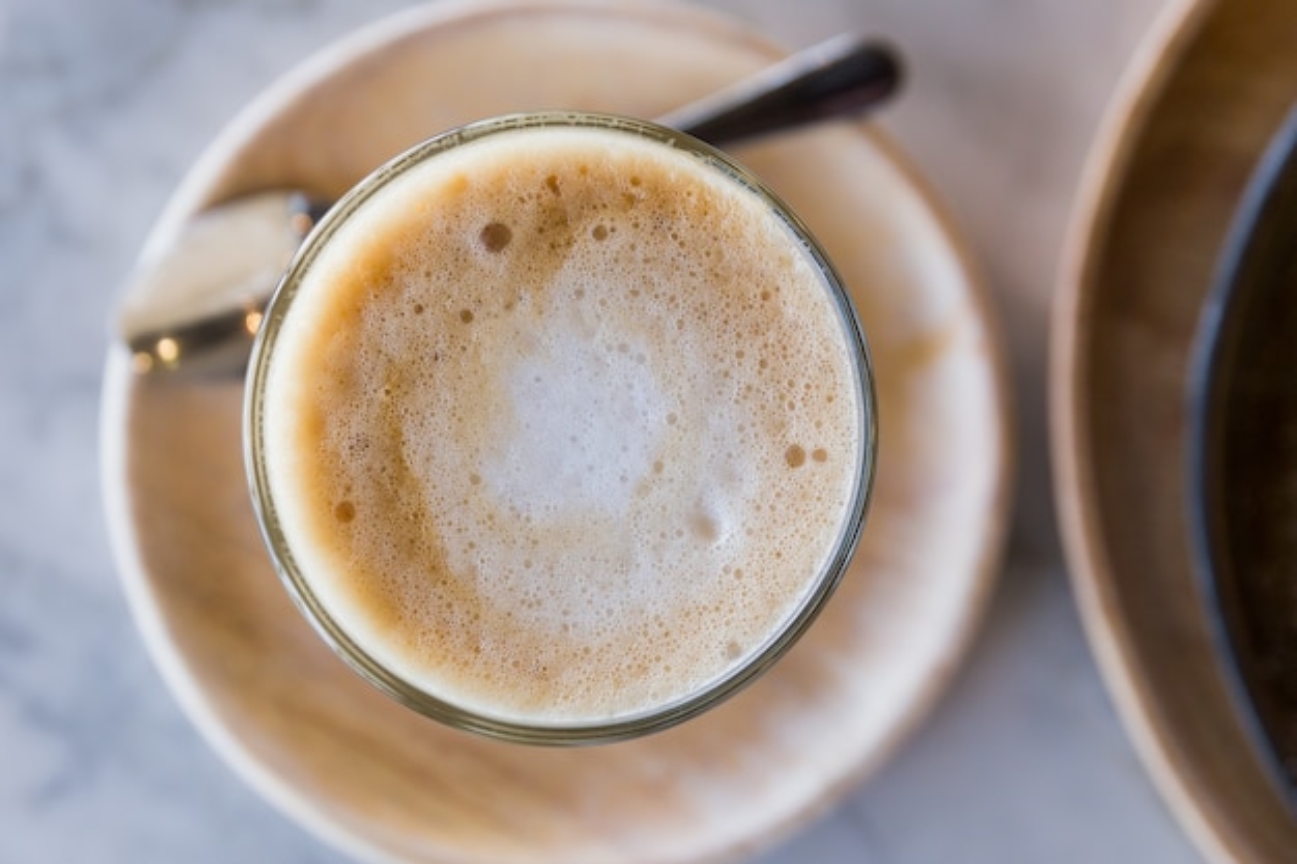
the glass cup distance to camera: 29.1 centimetres
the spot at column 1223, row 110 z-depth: 35.4 centimetres
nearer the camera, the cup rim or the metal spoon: the cup rim
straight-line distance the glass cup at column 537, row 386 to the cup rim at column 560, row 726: 4.6 centimetres
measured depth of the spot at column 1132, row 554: 36.0 centimetres
